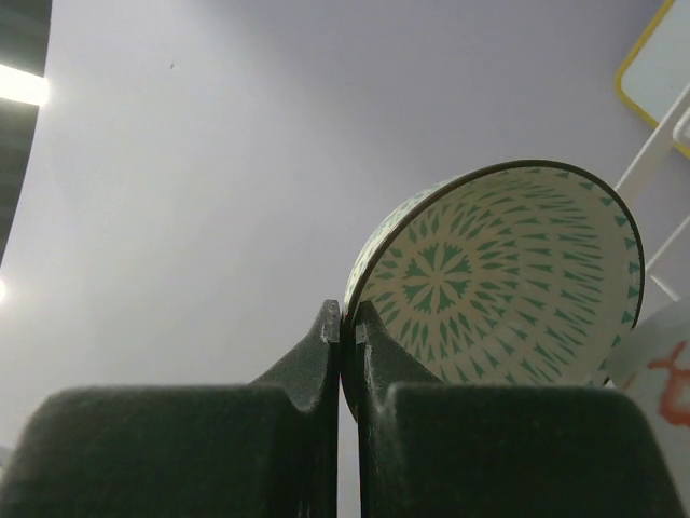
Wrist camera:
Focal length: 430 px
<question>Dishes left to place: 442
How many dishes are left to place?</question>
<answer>442 dishes</answer>
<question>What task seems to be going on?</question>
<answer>A gripper is holding a patterned bowl by its rim, perhaps to move it to or from a rack.</answer>
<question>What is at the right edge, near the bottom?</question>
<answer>A white object with red markings</answer>
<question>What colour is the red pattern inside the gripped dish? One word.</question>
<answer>Green</answer>
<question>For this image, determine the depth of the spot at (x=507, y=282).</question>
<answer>The depth at the spot at (x=507, y=282) is 192 mm.</answer>
